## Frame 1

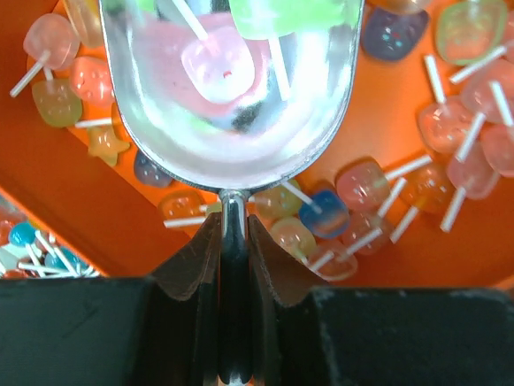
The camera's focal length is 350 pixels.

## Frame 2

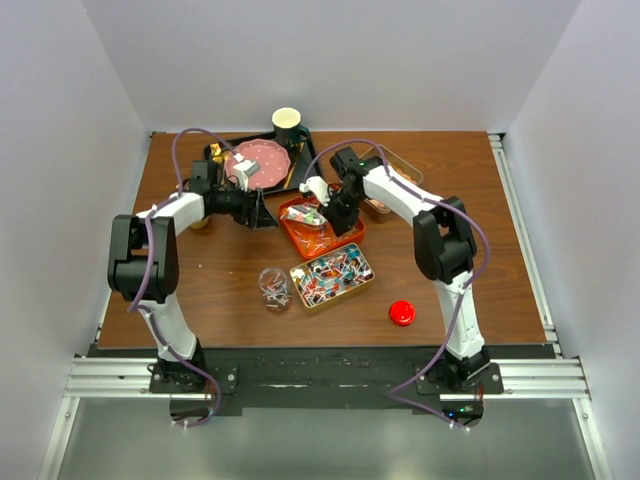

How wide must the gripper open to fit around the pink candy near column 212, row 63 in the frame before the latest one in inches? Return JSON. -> {"value_in": 0.7}
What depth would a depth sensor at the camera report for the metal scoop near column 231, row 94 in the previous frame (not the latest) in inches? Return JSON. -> {"value_in": 3.7}
